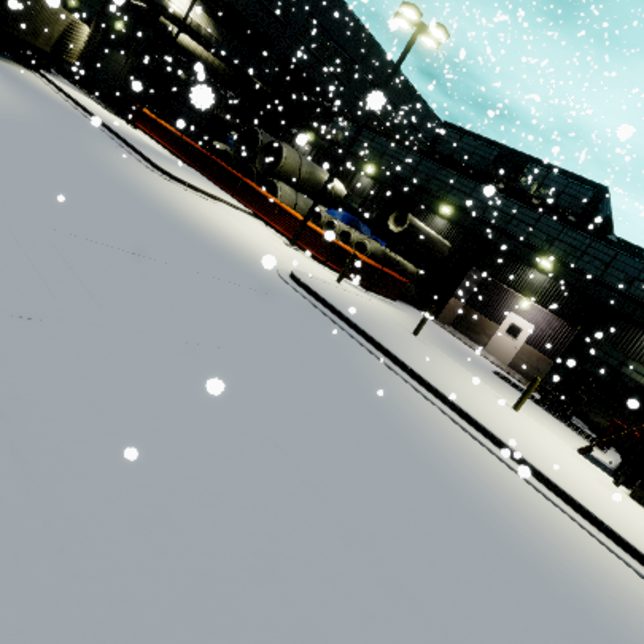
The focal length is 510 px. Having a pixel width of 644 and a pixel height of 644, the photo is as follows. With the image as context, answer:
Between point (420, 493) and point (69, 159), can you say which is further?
point (69, 159)

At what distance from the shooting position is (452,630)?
462cm

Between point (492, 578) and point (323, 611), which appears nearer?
point (323, 611)

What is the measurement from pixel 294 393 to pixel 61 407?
3.70 meters

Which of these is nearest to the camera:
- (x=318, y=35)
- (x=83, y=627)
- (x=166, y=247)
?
(x=83, y=627)

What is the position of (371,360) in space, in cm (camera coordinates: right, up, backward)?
(117, -88, -1200)

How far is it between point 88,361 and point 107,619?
2822 mm

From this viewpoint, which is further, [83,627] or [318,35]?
[318,35]

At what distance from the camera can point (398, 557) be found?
17.0 feet

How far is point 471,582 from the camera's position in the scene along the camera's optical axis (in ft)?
18.2

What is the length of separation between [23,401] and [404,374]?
30.5ft

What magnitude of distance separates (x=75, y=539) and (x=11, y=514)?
412 mm

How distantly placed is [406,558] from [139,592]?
9.64ft

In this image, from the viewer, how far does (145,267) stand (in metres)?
8.82

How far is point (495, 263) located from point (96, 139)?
18900 millimetres

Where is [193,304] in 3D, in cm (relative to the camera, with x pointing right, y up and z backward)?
(-214, 30, -849)

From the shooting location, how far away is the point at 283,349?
909cm

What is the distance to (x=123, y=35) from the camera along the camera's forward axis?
32.6 metres

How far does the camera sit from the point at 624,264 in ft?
73.8

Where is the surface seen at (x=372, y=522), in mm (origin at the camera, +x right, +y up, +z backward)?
(550, -2141, -5517)

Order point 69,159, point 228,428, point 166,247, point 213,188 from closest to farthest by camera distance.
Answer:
1. point 228,428
2. point 166,247
3. point 69,159
4. point 213,188

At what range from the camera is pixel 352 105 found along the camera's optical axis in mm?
42810

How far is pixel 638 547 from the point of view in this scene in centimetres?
933
